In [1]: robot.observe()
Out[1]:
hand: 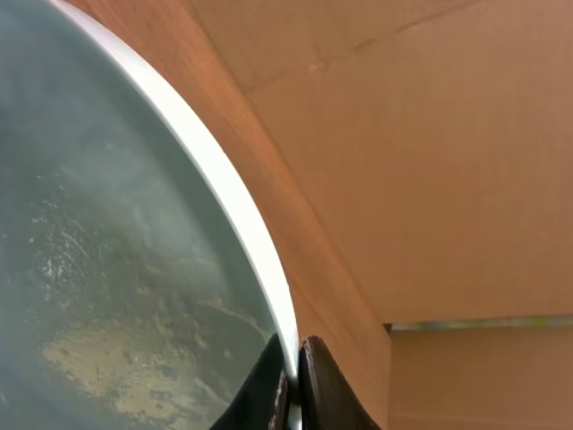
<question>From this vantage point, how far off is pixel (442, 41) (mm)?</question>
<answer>462</answer>
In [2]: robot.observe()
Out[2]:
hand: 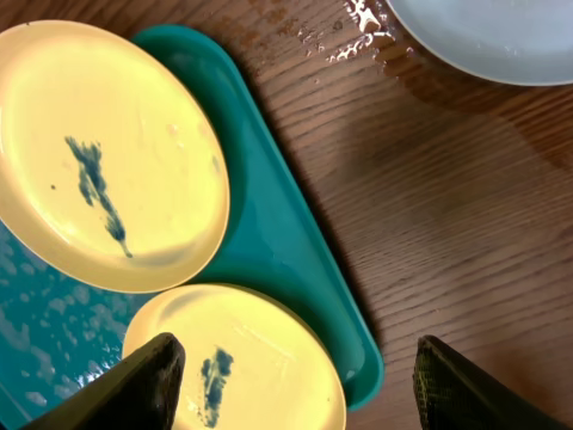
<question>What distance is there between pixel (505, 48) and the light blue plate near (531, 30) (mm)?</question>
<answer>14</answer>
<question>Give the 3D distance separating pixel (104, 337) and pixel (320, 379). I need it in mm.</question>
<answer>194</answer>
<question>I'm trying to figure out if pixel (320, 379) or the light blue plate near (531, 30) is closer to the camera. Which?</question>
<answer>light blue plate near (531, 30)</answer>
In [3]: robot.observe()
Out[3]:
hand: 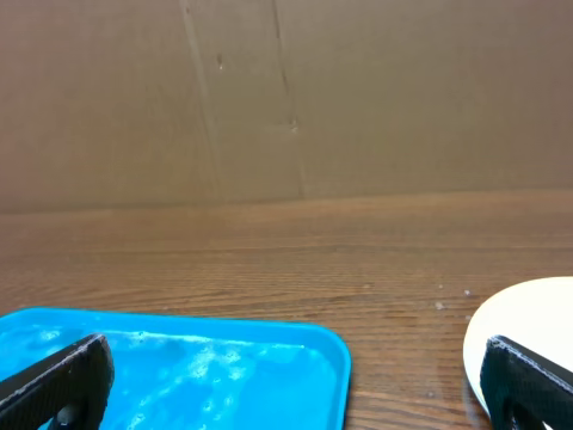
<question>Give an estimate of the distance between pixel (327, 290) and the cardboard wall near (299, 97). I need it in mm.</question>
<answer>309</answer>
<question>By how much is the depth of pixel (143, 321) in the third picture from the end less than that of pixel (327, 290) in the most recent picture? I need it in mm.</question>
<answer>278</answer>
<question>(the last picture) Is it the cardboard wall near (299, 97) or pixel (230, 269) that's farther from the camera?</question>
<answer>cardboard wall near (299, 97)</answer>
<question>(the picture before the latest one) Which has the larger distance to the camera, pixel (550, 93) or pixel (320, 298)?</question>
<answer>pixel (320, 298)</answer>
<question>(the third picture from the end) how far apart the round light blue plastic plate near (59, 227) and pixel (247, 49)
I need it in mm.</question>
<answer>455</answer>
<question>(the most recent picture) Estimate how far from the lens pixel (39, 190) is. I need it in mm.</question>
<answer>807</answer>
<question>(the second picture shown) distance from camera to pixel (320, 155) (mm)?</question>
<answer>246</answer>
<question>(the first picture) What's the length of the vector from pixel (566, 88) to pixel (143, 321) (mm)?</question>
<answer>551</answer>
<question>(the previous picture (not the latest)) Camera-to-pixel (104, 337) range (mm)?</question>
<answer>345</answer>
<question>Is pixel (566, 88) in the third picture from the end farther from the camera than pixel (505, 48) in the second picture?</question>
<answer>Yes</answer>
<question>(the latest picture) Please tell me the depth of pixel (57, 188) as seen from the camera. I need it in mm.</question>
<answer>790</answer>
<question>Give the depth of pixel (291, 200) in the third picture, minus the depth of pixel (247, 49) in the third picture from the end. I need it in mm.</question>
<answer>125</answer>
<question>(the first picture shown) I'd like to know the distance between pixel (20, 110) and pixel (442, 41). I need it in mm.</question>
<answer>470</answer>
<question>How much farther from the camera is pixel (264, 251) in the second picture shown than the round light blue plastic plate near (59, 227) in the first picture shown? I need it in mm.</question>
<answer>140</answer>
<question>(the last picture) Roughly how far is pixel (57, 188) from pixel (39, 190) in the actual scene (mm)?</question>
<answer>50</answer>
